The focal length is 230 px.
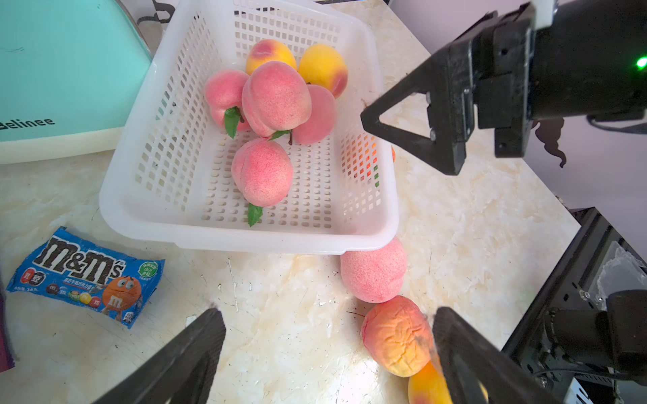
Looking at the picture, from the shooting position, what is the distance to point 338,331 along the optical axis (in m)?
0.277

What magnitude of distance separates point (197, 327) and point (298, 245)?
0.396 feet

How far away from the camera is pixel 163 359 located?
65mm

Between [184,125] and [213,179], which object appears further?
[213,179]

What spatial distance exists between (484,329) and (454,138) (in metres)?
0.327

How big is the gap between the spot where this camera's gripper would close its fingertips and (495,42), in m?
0.151

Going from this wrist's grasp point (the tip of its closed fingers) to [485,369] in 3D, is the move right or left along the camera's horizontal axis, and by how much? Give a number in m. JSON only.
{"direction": "right", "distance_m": 0.047}

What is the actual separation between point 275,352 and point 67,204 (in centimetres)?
28.0

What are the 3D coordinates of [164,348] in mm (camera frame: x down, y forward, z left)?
(44, 69, 50)

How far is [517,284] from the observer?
0.372 meters

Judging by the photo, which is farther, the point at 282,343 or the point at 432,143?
the point at 282,343

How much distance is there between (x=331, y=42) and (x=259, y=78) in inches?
8.05

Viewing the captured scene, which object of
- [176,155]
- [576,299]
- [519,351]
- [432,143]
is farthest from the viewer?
[576,299]

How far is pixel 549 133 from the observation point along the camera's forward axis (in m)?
0.515

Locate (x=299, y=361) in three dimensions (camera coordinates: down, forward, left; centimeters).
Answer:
(17.6, 25.5, 2.9)

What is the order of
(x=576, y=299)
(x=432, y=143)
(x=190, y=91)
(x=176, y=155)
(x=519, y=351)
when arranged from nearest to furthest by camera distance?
(x=432, y=143)
(x=176, y=155)
(x=190, y=91)
(x=519, y=351)
(x=576, y=299)

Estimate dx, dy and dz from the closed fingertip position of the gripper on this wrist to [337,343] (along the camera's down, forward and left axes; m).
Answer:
(0.117, 0.176, -0.014)

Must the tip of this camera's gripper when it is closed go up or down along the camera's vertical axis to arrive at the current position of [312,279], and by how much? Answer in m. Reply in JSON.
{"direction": "down", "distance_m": 0.053}

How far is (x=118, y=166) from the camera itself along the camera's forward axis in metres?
0.185

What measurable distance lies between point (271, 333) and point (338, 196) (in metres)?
0.186

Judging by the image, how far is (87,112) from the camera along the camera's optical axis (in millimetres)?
235

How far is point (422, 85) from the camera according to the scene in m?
0.133

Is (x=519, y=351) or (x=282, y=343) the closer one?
(x=282, y=343)

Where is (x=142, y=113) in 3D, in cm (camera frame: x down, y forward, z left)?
(-7.0, 20.8, 16.9)

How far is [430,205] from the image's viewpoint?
390 mm

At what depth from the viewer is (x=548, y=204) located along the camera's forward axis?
470mm

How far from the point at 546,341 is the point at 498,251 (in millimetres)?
126
